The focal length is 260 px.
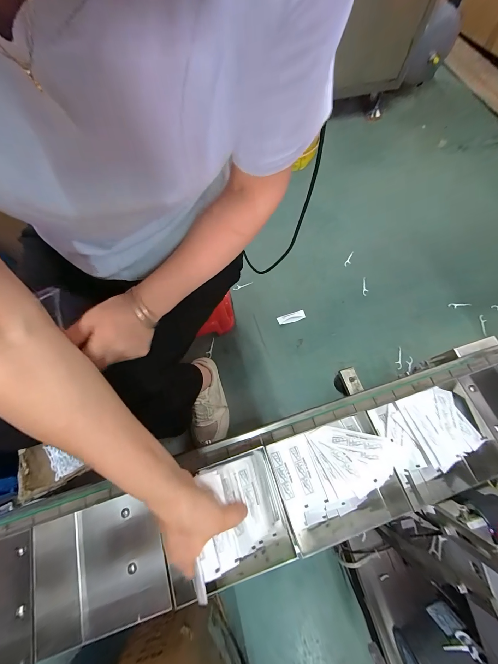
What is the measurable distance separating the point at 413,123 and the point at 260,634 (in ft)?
6.285

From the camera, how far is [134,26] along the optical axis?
13.7 centimetres

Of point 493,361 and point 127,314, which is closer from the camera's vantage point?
point 127,314

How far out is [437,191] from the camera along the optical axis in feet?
3.939

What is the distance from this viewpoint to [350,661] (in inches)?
22.47

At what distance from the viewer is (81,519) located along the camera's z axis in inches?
15.26

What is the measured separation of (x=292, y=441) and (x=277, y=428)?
0.056 metres

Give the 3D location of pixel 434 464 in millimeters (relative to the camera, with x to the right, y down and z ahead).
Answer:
(251, 179, 349)

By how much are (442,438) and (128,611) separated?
1.621 ft

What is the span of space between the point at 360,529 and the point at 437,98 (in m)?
1.740

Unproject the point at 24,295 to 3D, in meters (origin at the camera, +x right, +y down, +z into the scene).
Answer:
(-0.188, -0.031, 0.216)

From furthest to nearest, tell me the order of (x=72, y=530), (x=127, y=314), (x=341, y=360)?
(x=341, y=360), (x=72, y=530), (x=127, y=314)

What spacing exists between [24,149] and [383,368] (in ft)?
2.797

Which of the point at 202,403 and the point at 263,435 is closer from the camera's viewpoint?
the point at 263,435

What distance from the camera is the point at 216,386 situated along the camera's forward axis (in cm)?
69.9

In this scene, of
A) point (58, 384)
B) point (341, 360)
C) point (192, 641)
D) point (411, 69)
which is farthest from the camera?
point (411, 69)

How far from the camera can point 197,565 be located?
0.907 feet

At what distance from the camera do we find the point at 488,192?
3.787 feet

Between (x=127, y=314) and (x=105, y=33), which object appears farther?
(x=127, y=314)

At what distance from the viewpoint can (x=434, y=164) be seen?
3.946 ft

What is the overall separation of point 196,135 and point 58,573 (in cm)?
55.8

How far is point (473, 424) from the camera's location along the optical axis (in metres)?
0.382

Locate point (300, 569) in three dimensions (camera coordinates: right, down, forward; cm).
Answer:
(12.6, 58.8, 63.8)
